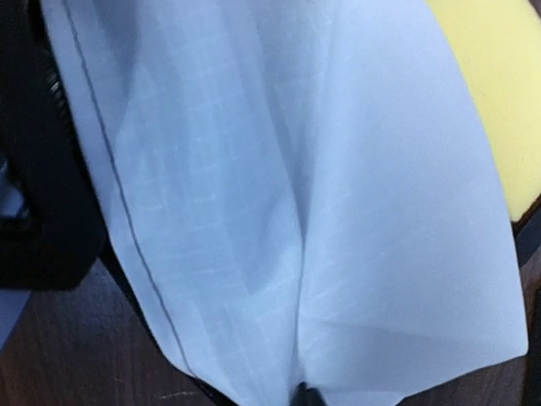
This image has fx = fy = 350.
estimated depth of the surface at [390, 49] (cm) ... 9.9
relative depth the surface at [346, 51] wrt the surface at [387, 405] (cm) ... -3.0
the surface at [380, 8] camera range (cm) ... 9.6
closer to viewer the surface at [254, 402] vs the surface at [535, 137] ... surface at [254, 402]
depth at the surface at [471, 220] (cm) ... 10.9
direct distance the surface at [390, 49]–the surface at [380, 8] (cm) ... 1.4
